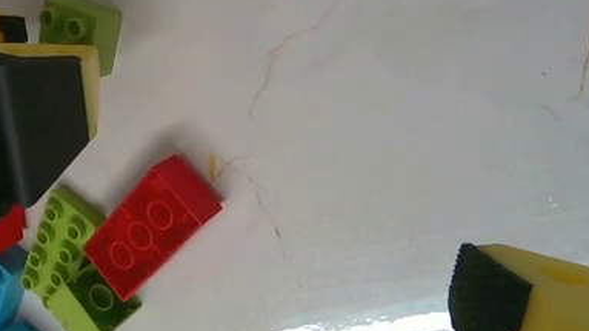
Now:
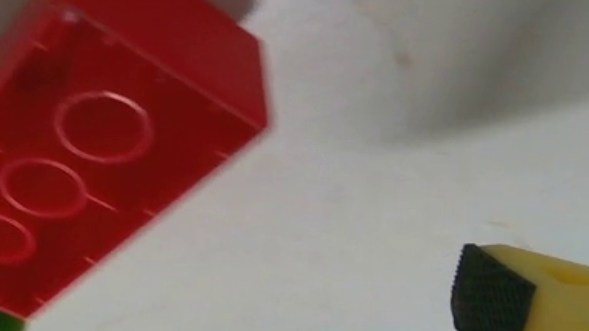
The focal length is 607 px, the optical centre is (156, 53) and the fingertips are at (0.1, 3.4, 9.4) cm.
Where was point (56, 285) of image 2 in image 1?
[136, 282]
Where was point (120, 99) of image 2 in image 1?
[164, 204]
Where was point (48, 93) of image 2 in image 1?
[146, 198]
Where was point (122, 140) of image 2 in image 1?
[164, 221]
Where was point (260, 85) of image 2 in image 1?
[210, 216]
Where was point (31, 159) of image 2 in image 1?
[138, 222]
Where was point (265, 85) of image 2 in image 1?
[210, 217]
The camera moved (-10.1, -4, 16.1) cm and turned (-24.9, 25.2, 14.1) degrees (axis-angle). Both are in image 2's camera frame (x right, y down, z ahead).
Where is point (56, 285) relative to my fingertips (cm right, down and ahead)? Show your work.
Match in image 1: (136, 282)
Lens distortion: small
Corrected for the turn = (136, 282) rotated by (24.9, -25.2, -14.1) degrees = (-116, 48)
Shift in y = 48 - 285 = -237 px
Pixels from centre = 48 - 53 = -5 px
Depth = (focal length * move down - pixels from centre * move ahead) / shift = (607 * (-4) - (-5) * 16.1) / (-237) = (-2428 - (-80.5)) / (-237) = -2347.5 / (-237) = 9.9 cm
Right of the camera = (x - centre x) * depth / focal length = (56 - 156) * 9.9 / 607 = -1.6 cm
Down from the camera = (y - centre y) * depth / focal length = (285 - 53) * 9.9 / 607 = 3.8 cm
Offset = (right, down, depth) - fingertips = (-1.6, 3.8, 9.9) - (0.1, 3.4, 9.4) = (-1.7, 0.4, 0.5) cm
Between the fingers? yes
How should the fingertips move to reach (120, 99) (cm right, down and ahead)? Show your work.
Match in image 1: (164, 204)
Lens distortion: small
Corrected for the turn = (164, 204) rotated by (24.9, -25.2, -14.1) degrees = (-113, -36)
Shift in x = -113 - 120 = -233 px
Pixels from centre = -113 - 156 = -269 px
Depth = (focal length * move right - pixels from centre * move ahead) / shift = (607 * (-10.1) - (-269) * 16.1) / (-233) = (-6130.7 - (-4330.9)) / (-233) = -1799.8 / (-233) = 7.7 cm
Right of the camera = (x - centre x) * depth / focal length = (120 - 156) * 7.7 / 607 = -0.5 cm
Down from the camera = (y - centre y) * depth / focal length = (99 - 53) * 7.7 / 607 = 0.6 cm
Offset = (right, down, depth) - fingertips = (-0.5, 0.6, 7.7) - (0.1, 3.4, 9.4) = (-0.6, -2.8, -1.7) cm
Between the fingers? no
